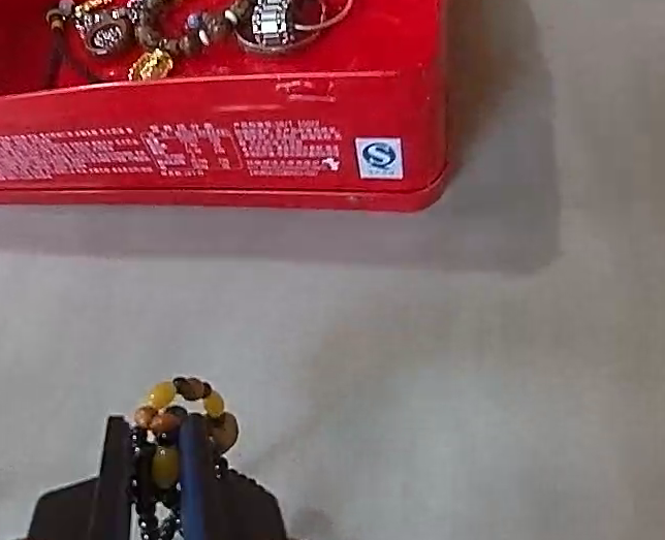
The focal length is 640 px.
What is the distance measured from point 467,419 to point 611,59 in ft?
0.607

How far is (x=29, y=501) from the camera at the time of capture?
19.6 centimetres

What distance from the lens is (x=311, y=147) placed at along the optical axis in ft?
0.701

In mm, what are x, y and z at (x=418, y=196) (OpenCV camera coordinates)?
(32, -26, 230)

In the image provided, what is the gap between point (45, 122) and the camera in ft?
0.701

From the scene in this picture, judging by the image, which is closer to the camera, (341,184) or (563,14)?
(341,184)

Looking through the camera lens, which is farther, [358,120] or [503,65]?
[503,65]

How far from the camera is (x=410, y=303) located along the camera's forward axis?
0.723ft

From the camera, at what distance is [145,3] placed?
316mm

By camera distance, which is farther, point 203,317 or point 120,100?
point 203,317

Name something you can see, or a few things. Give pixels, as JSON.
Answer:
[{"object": "black necklace", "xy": [169, 504]}, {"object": "red tin", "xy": [421, 40]}]

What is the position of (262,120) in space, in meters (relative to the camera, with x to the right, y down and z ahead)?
(-0.022, -0.049, 0.205)

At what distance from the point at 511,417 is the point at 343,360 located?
2.37 inches

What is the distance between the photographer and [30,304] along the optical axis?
0.239 meters

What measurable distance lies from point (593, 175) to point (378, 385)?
0.122 metres

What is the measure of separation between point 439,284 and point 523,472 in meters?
0.071

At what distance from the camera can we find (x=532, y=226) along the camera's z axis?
0.230m

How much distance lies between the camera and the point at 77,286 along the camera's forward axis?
0.240 meters
